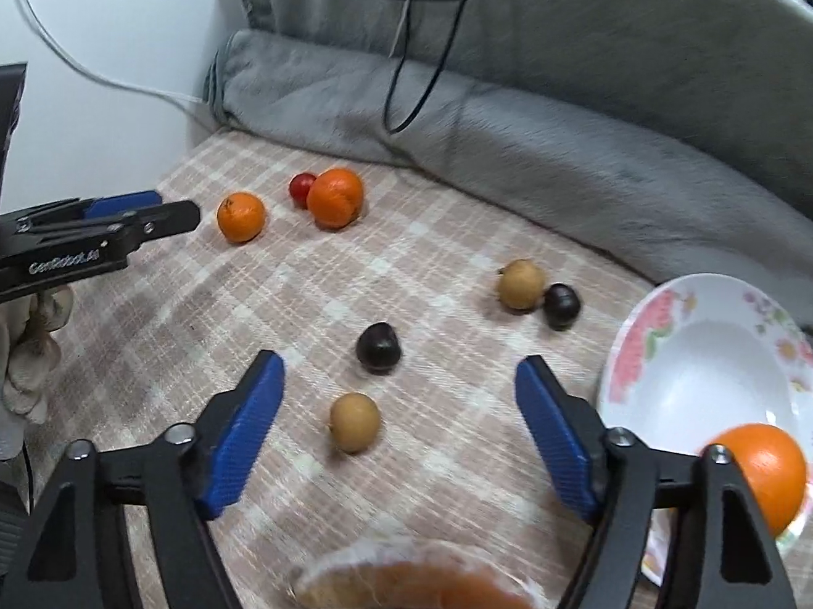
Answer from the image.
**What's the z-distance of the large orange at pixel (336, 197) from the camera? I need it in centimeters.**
24.2 cm

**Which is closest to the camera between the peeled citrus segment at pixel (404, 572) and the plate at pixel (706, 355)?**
the peeled citrus segment

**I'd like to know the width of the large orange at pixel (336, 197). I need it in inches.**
1.6 in

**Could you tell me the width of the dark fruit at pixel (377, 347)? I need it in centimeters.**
2.3 cm

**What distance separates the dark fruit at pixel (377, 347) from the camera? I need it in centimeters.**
18.8 cm

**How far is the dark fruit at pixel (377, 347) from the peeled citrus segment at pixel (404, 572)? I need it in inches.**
4.3 in

